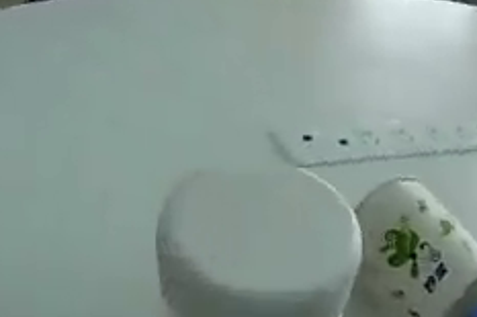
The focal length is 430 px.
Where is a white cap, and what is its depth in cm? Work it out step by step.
Pixel: (258, 250)
Opposite edges: (158, 263), (359, 263)
Apparent size = 359 - 158 = 201 px
Actual size: about 2.9 cm
Distance = focal length * actual size / apparent size = 430 * 2.9 / 201 = 6.2 cm
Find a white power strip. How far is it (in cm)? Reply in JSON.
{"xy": [308, 148], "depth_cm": 38.3}
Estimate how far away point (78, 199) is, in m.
0.32
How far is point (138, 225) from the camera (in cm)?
30.5
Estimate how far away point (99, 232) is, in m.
0.30
